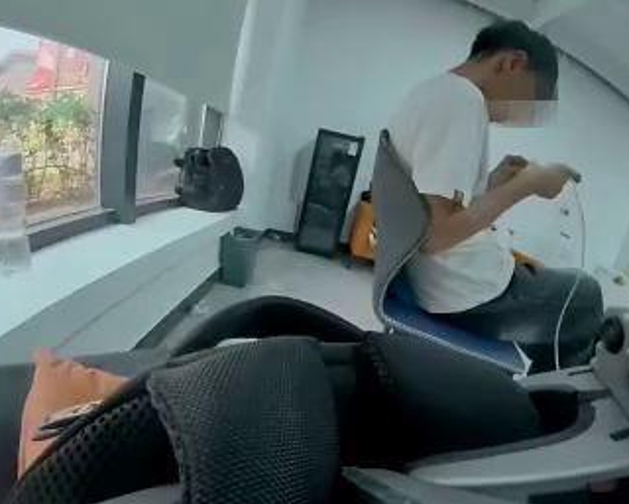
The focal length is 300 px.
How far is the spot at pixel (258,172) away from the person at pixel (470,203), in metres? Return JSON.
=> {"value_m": 2.06}
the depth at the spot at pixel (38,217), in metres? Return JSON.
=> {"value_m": 0.83}
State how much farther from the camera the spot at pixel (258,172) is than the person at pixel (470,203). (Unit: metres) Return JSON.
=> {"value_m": 1.83}
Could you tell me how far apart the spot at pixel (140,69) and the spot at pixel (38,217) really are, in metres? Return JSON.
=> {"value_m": 0.67}
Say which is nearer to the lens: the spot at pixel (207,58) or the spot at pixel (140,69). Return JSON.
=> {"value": "spot at pixel (140,69)"}
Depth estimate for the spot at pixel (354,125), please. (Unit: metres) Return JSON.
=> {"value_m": 3.30}
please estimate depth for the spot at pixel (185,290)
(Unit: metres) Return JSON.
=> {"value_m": 1.39}
